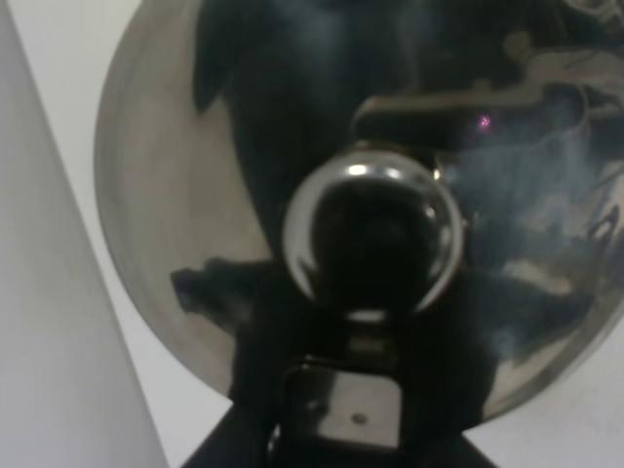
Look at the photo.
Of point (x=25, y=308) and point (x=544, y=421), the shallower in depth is point (x=544, y=421).
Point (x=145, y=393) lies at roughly 37.2 cm from the camera.
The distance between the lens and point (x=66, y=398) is 33.6 cm.
